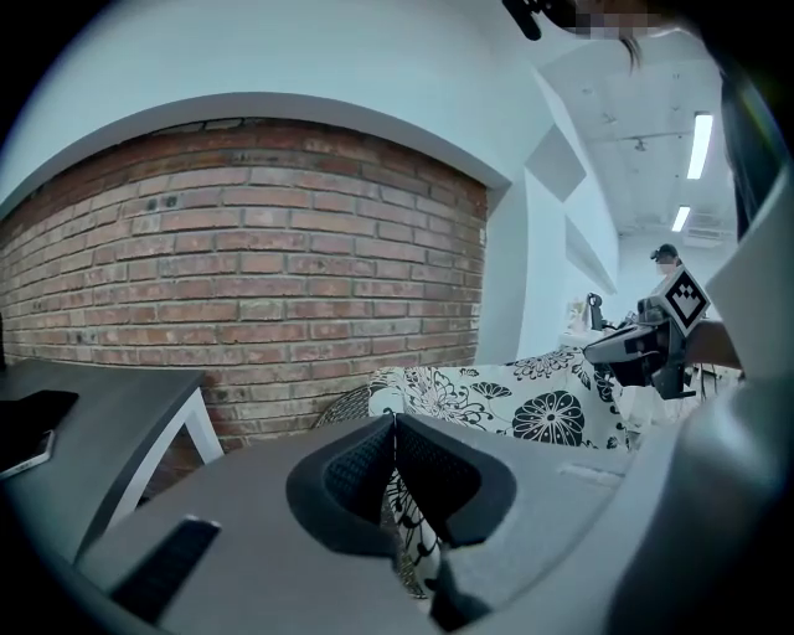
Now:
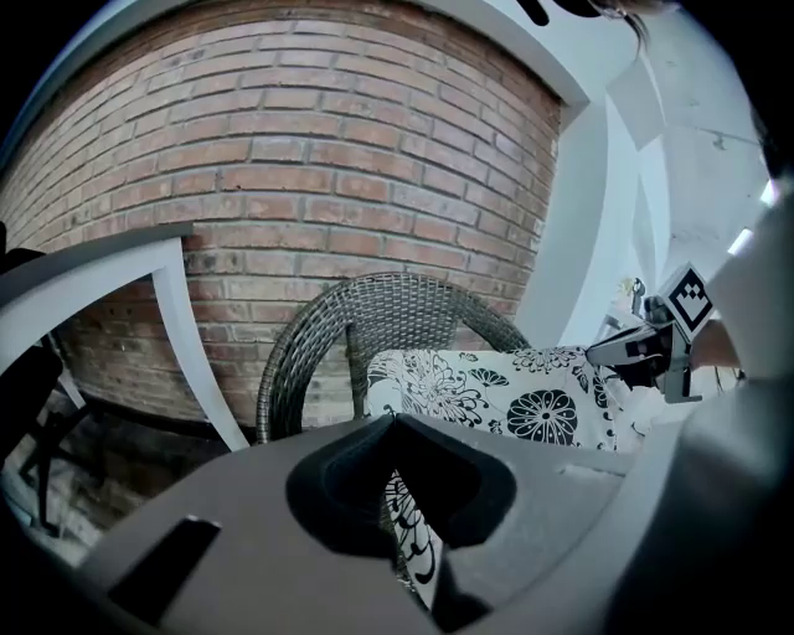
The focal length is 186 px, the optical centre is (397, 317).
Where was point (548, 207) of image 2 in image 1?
[482, 290]
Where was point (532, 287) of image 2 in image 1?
[482, 357]
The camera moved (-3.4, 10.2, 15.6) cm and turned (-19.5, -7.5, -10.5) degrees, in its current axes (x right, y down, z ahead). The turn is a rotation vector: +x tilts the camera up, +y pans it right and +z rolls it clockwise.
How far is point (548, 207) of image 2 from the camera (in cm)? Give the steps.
Match in image 1: (482, 290)
Lens distortion: too large to triangulate
Estimated depth ≈ 48.8 cm
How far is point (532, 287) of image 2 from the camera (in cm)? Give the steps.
Match in image 1: (482, 357)
Lens distortion: too large to triangulate
Estimated depth ≈ 58.2 cm
